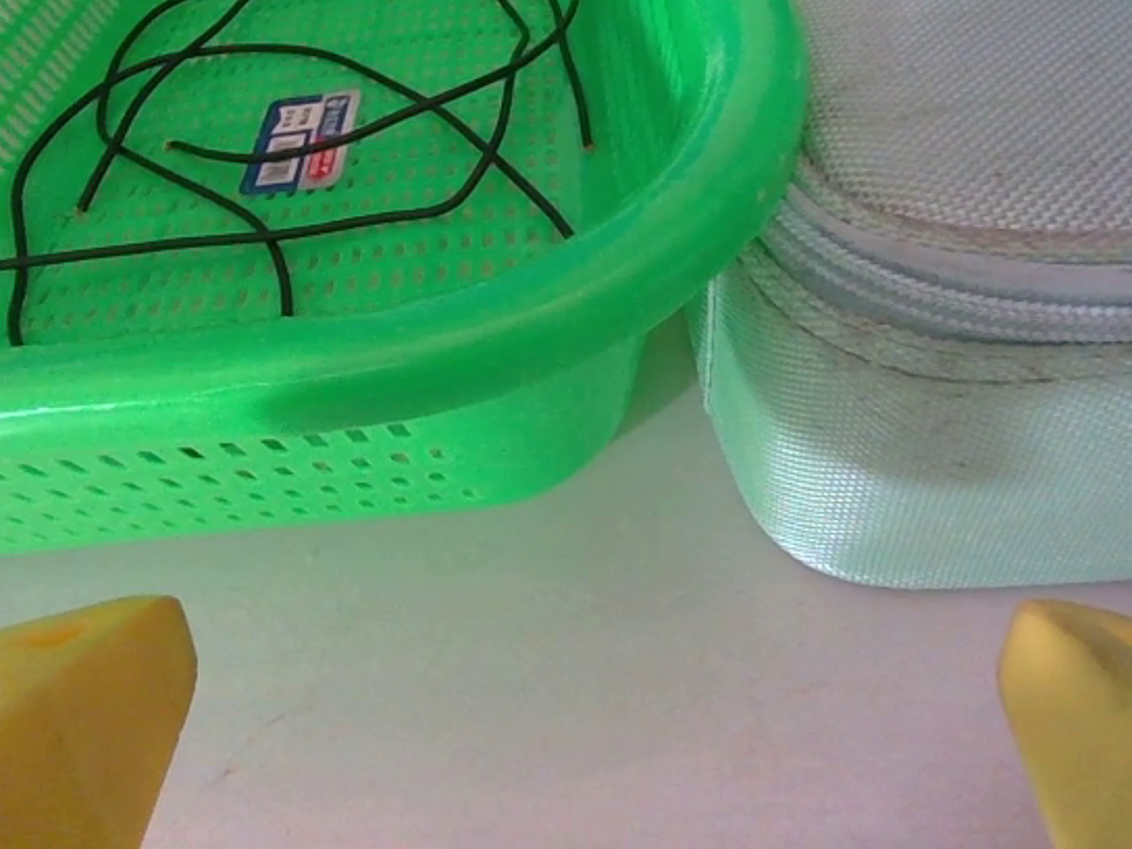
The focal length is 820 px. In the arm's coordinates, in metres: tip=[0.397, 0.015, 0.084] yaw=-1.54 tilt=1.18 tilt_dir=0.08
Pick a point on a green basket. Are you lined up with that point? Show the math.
Green basket: pixel (548, 319)
Spot straight below the gripper: (635, 793)
Gap right in the image: about -0.003 m
Gap up in the image: about 0.029 m
Image right, in the arm's axes = (cos(yaw), sin(yaw)) = (cos(-1.54), sin(-1.54)) = (0.031, -1.000)
Image up, in the arm's axes = (-sin(yaw), cos(yaw)) = (1.000, 0.031)
Move = gap right * image right + gap up * image up = -0.003 * (0.031, -1.000) + 0.029 * (1.000, 0.031) = (0.029, 0.004) m
Goal = tip + move = (0.397, 0.015) + (0.029, 0.004) = (0.426, 0.019) m
Distance to move = sqrt(0.029^2 + 0.004^2) = 0.029 m
Lined up (within 0.02 m)? 0.029 >= 0.02, so no
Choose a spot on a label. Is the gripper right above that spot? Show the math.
Label: pixel (302, 142)
Spot straight below the gripper: (635, 793)
Gap right in the image: about -0.109 m
Gap up in the image: about 0.201 m
Image right, in the arm's axes = (cos(yaw), sin(yaw)) = (cos(-1.54), sin(-1.54)) = (0.031, -1.000)
Image up, in the arm's axes = (-sin(yaw), cos(yaw)) = (1.000, 0.031)
Move = gap right * image right + gap up * image up = -0.109 * (0.031, -1.000) + 0.201 * (1.000, 0.031) = (0.198, 0.115) m
Goal = tip + move = (0.397, 0.015) + (0.198, 0.115) = (0.595, 0.130) m
Distance to move = sqrt(0.198^2 + 0.115^2) = 0.229 m
Lined up (within 0.02 m)? 0.229 >= 0.02, so no
